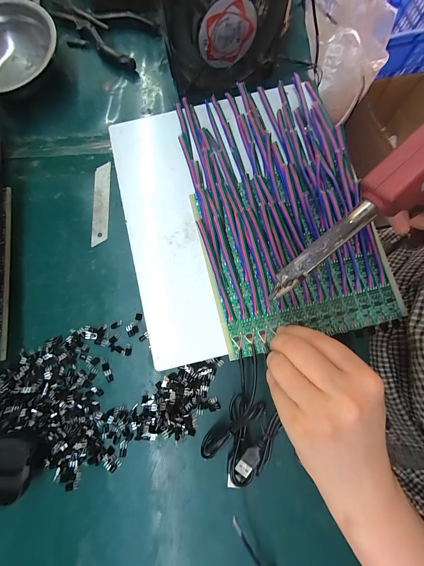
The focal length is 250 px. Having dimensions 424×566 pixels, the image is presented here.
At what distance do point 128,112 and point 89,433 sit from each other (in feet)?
1.19

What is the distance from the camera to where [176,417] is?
9.37 inches

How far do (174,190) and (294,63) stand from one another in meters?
0.23

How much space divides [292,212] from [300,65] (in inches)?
8.48

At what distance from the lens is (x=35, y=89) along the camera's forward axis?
1.007ft

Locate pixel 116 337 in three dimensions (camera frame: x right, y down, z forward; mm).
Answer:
(-99, 57, 258)

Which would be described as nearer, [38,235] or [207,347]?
[207,347]

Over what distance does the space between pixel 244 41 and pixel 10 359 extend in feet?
1.34

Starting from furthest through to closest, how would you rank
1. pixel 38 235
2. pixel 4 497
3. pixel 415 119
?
pixel 415 119
pixel 38 235
pixel 4 497

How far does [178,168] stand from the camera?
25.1cm

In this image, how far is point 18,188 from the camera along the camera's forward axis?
0.943 feet

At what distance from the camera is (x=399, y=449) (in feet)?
0.97

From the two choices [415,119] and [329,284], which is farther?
[415,119]

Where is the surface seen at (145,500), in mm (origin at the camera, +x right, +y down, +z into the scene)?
(-61, 199, 227)

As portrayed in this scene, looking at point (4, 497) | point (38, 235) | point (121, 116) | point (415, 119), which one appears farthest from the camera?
point (415, 119)

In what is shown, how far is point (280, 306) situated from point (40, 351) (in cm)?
24.5

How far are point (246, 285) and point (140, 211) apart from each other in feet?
0.42

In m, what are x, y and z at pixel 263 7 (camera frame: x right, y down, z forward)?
(0.058, -0.309, 0.278)

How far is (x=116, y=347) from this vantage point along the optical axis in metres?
0.26

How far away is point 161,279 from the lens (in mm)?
236

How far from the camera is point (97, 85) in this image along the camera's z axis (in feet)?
1.02

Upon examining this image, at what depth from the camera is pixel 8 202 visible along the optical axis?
0.28m
